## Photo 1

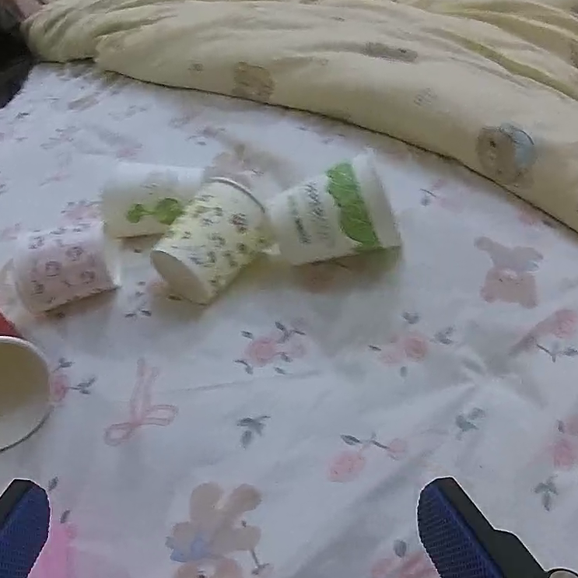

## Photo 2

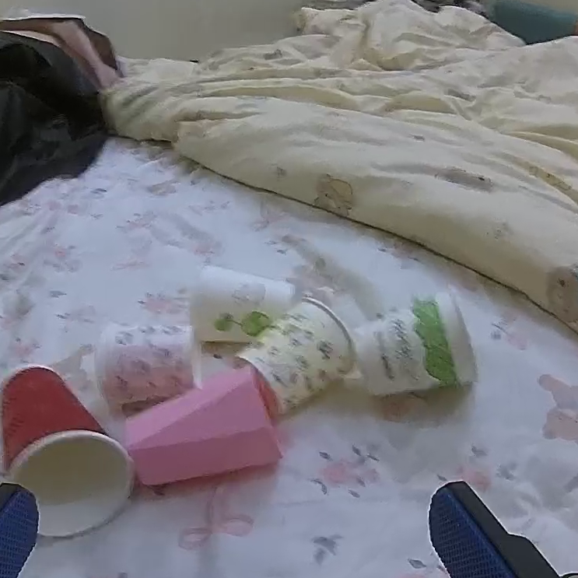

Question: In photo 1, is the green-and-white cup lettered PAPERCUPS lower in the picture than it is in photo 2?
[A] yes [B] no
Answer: B

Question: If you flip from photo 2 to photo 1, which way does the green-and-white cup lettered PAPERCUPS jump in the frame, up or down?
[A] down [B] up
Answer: B

